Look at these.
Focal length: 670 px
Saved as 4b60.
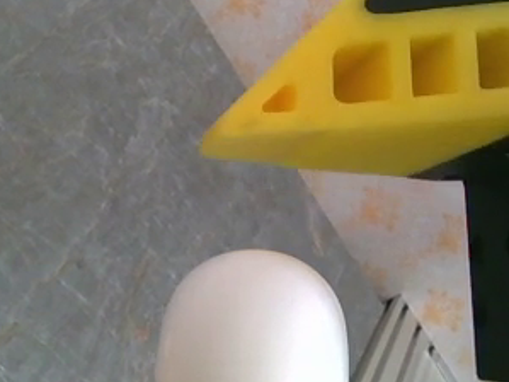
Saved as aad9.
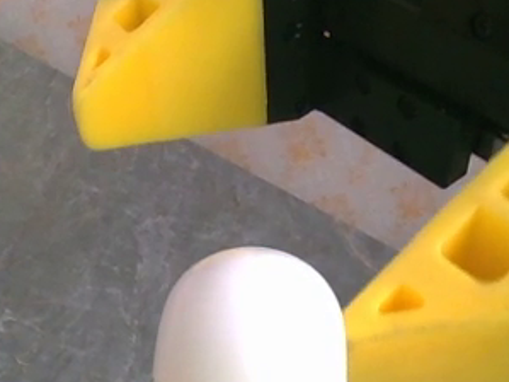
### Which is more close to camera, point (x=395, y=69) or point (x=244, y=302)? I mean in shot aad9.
Point (x=244, y=302)

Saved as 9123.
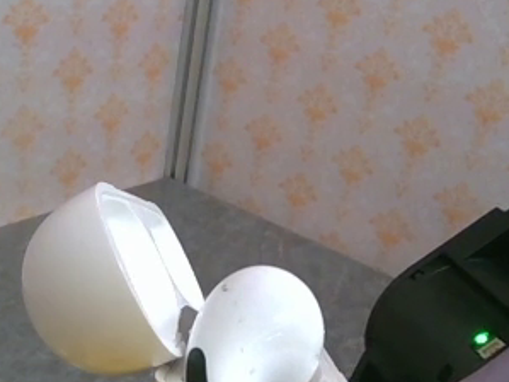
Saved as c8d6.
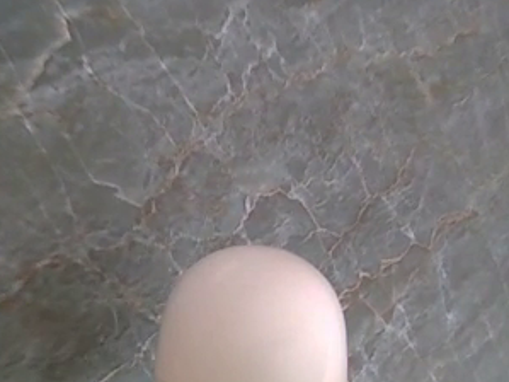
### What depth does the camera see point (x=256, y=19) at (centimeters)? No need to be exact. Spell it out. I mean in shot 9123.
Ninety-one centimetres

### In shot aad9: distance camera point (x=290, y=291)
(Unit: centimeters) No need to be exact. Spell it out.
Seven centimetres

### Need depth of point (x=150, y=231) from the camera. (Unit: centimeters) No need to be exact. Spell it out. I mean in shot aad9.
Fifty-nine centimetres

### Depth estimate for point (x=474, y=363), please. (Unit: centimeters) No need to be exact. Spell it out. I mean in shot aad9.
Ten centimetres

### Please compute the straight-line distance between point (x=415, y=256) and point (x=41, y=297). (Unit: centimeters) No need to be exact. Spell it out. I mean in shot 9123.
Eighty-one centimetres

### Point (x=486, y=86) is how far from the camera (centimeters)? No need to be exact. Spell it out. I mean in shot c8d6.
Twenty-four centimetres

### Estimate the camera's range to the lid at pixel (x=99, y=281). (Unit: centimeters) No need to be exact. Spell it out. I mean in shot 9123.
Six centimetres

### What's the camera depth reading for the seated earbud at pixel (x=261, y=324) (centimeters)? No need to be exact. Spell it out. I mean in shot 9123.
Seven centimetres

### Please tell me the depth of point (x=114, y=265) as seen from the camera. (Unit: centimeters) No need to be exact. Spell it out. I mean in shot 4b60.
Forty-five centimetres

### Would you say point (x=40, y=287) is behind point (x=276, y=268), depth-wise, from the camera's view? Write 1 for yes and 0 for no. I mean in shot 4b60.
1

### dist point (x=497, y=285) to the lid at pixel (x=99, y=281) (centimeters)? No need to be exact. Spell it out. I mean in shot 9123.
Sixteen centimetres

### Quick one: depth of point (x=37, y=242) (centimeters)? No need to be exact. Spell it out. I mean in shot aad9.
Fifty-two centimetres

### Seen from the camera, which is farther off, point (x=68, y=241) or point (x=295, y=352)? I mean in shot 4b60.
Point (x=68, y=241)

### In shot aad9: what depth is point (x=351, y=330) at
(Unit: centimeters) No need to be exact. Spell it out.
Ten centimetres

